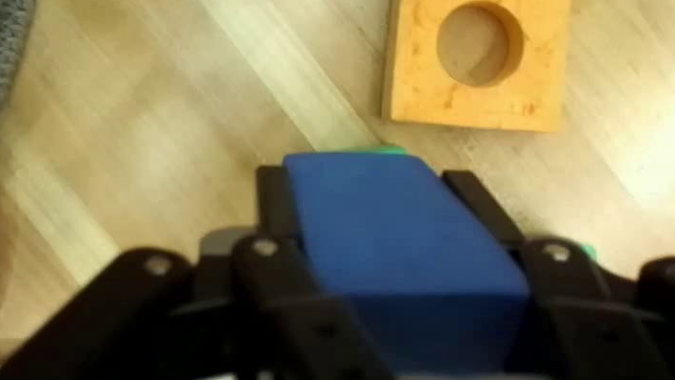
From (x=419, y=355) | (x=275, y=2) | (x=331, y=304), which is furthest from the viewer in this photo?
(x=275, y=2)

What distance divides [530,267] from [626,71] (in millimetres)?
252

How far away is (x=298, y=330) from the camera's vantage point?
9.7 centimetres

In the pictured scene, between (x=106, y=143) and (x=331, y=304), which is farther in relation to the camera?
(x=106, y=143)

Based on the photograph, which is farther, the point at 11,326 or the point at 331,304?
the point at 11,326

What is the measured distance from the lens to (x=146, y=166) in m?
0.332

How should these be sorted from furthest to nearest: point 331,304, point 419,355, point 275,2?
point 275,2, point 419,355, point 331,304

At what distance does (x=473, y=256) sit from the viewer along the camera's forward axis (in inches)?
5.36

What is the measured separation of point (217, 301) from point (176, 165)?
226mm

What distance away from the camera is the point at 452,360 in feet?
0.429

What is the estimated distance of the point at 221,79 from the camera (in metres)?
0.330

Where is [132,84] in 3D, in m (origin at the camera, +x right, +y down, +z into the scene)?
(-0.098, -0.050, 0.326)

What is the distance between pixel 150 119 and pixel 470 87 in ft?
0.488

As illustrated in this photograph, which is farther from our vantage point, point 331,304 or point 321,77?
point 321,77

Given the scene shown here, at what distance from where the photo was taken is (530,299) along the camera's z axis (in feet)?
0.403

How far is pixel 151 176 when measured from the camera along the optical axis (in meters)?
0.333

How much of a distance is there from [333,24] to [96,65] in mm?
116

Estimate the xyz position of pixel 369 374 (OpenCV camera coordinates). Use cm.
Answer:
(0.4, 2.3, 9.0)

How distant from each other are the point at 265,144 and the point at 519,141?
121 millimetres

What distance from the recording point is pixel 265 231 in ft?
0.446

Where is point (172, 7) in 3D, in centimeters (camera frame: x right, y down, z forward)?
(-7.8, -8.7, 32.4)

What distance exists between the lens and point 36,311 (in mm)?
337
